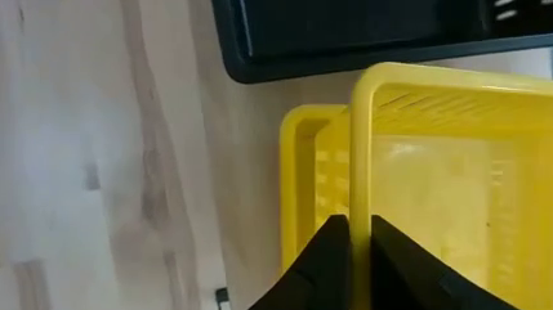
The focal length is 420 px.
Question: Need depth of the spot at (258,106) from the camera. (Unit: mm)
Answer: 347mm

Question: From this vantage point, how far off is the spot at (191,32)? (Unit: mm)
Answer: 335mm

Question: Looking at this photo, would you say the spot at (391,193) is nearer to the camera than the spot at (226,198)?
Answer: yes

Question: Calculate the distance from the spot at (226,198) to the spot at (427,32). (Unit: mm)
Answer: 223mm

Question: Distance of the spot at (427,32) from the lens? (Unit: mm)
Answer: 360mm

